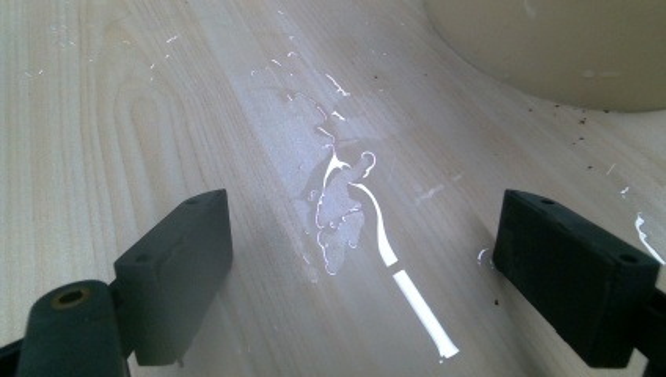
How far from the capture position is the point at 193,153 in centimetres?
12.2

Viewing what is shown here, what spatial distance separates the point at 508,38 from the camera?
0.413ft

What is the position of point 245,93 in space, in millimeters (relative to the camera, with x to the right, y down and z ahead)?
(-34, -38, 136)

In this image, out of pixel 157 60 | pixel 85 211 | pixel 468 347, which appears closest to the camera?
pixel 468 347

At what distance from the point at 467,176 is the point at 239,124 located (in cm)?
8.4

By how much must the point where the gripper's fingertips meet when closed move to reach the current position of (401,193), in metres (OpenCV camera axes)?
(0.014, -0.005, 0.001)

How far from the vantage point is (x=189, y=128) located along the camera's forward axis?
0.419 feet

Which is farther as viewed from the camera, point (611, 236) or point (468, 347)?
point (468, 347)

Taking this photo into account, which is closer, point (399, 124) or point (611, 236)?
point (611, 236)

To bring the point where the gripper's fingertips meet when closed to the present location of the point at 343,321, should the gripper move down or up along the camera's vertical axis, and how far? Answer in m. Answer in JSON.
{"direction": "down", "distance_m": 0.030}

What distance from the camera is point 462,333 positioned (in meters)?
0.093

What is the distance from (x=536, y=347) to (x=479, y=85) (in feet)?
0.315

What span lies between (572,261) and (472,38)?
0.340 ft

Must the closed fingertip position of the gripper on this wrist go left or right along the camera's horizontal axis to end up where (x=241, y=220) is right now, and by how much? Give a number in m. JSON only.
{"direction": "left", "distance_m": 0.038}

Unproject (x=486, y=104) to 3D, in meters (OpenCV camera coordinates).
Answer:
(0.060, -0.032, 0.132)

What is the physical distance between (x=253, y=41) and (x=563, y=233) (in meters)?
0.137

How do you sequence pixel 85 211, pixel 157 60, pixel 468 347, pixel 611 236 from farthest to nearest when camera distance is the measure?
1. pixel 157 60
2. pixel 85 211
3. pixel 468 347
4. pixel 611 236

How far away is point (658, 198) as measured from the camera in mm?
112

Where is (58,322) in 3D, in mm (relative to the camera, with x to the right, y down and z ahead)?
(-39, 19, 49)

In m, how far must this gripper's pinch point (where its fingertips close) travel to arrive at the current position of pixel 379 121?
0.036

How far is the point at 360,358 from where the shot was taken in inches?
3.54

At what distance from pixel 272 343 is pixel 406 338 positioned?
0.036 meters

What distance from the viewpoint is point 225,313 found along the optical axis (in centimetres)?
9.6

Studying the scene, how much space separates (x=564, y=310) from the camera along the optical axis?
0.069 meters

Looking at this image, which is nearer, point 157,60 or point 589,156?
point 589,156

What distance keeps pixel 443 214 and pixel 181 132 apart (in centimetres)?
9.8

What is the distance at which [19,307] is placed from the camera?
0.314 feet
